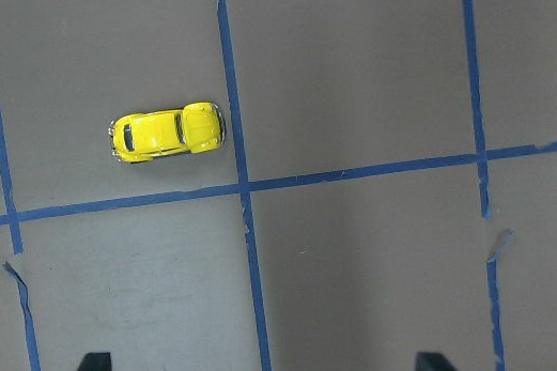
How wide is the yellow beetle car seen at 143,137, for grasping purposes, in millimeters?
~42 millimeters

